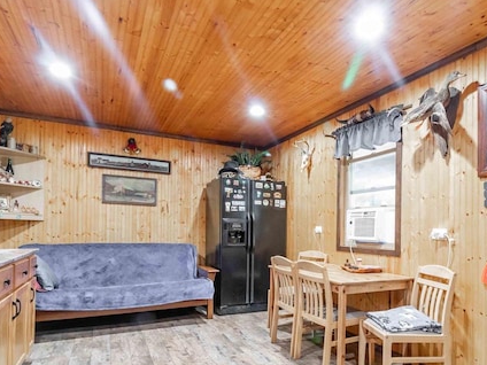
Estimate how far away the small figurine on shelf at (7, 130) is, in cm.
387.5
